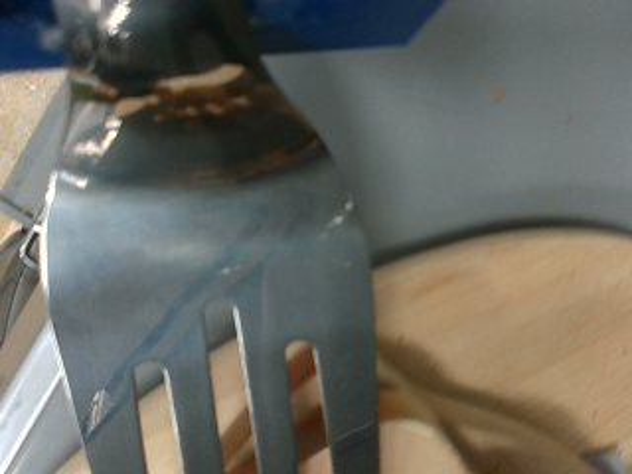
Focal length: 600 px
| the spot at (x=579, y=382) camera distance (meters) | 0.146 |
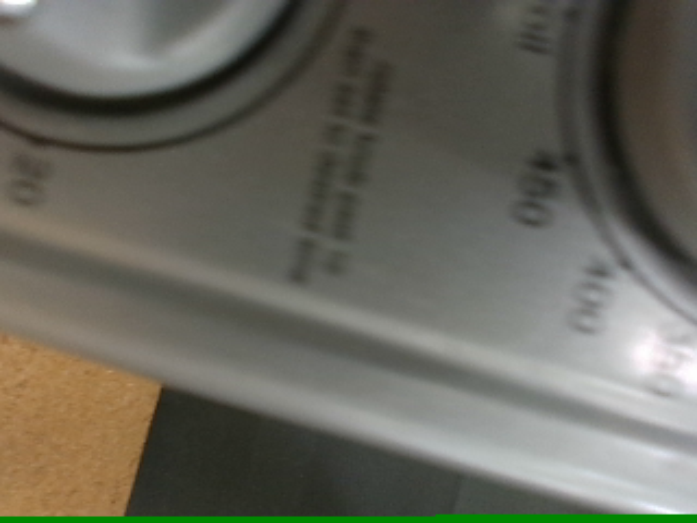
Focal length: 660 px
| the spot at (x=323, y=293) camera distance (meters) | 0.055 |
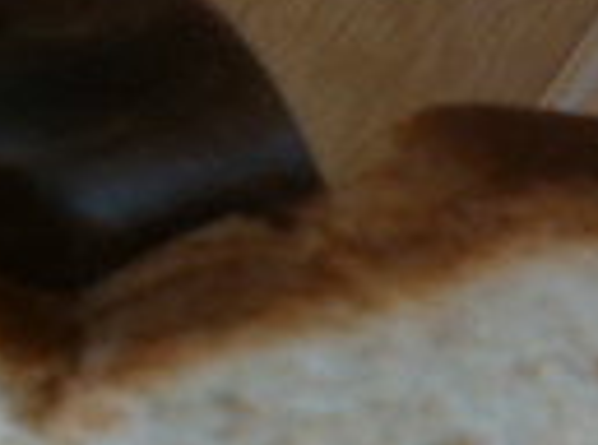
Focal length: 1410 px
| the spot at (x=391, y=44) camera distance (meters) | 0.265 |
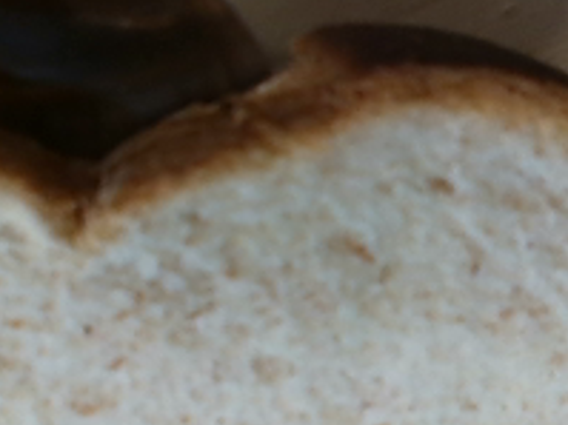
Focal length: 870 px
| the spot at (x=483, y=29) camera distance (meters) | 0.145 |
